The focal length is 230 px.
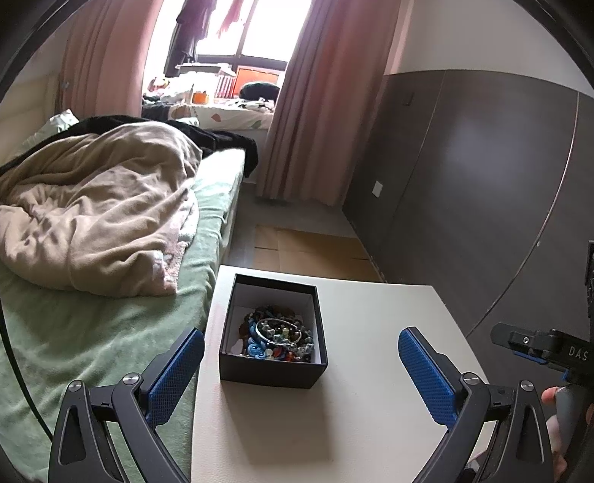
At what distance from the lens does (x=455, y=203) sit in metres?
0.760

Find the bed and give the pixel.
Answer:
[89,330]

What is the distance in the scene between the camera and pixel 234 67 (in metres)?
1.869

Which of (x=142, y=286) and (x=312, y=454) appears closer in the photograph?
(x=312, y=454)

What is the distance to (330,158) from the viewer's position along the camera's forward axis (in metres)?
1.573

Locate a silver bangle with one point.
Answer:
(277, 330)

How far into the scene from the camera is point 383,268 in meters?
1.202

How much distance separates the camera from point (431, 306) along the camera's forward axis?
1.283ft

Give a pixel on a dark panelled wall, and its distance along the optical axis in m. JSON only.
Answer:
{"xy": [469, 186], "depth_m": 0.693}

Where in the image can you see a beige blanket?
[96, 209]

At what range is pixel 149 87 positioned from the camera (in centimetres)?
160.5

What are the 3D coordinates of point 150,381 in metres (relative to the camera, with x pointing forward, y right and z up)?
(0.060, -0.052, -0.048)

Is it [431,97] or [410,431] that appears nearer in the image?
[410,431]

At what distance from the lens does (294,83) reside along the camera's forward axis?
1.231 meters

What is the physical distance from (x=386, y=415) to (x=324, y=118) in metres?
1.575

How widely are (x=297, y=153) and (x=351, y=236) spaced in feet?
2.174

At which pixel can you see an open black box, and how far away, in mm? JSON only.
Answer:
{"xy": [273, 372], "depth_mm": 198}

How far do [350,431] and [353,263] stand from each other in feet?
3.708

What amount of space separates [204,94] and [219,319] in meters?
1.943

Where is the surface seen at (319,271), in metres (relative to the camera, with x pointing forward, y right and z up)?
(1.145, 0.112, -0.150)

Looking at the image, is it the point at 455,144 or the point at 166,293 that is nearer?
the point at 166,293

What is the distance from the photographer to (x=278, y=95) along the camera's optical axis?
1.258 meters

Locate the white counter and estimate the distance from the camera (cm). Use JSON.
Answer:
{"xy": [374, 414], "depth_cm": 20.4}
